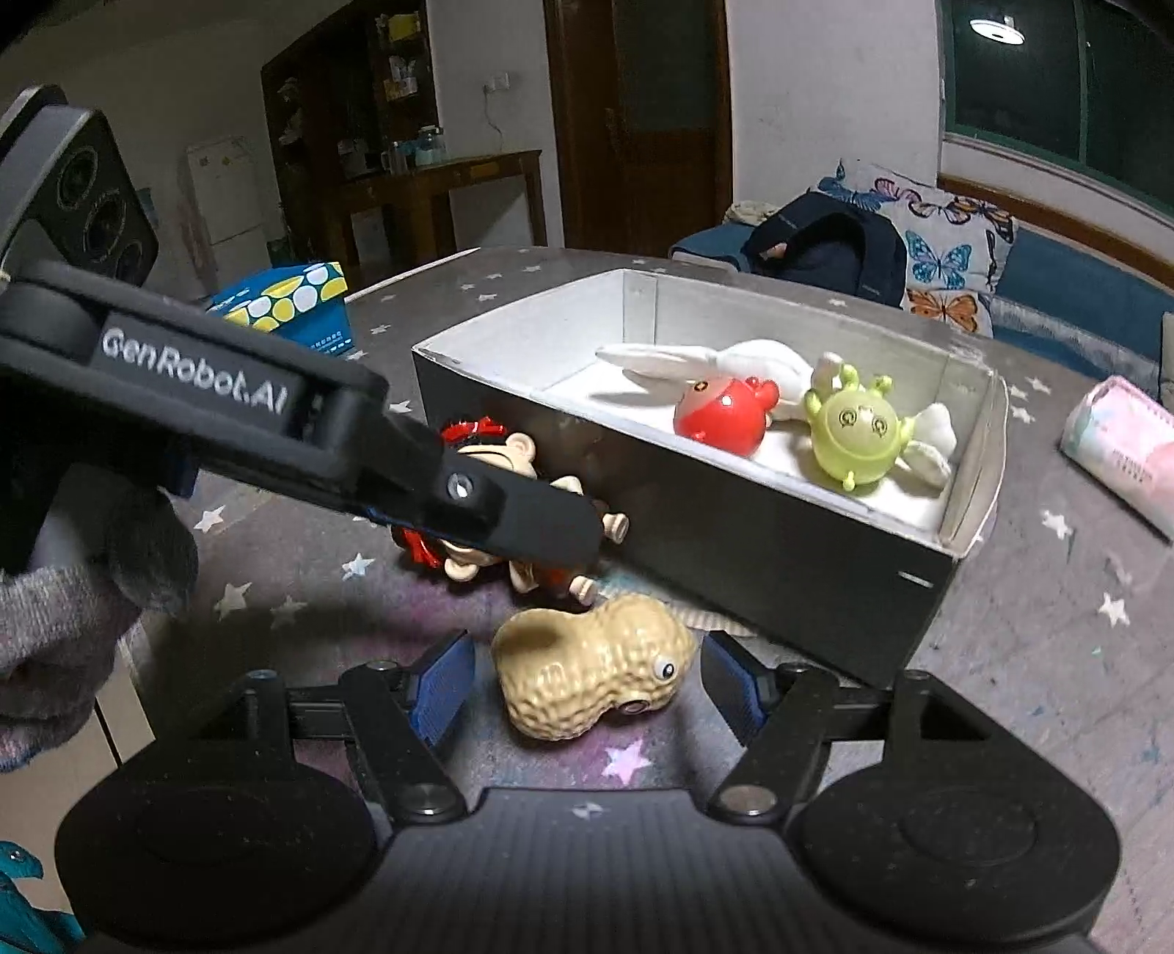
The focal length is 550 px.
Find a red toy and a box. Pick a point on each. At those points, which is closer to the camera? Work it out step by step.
Red toy: at (723, 412), depth ≈ 26.0 cm
Box: at (733, 528), depth ≈ 19.3 cm
Comparison: 19.3 < 26.0
Answer: box
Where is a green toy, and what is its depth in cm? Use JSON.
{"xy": [858, 434], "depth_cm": 24.8}
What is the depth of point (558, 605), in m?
0.233
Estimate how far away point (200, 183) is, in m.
2.775
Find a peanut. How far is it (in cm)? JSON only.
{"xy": [595, 675], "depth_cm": 14.9}
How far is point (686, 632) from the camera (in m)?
0.163
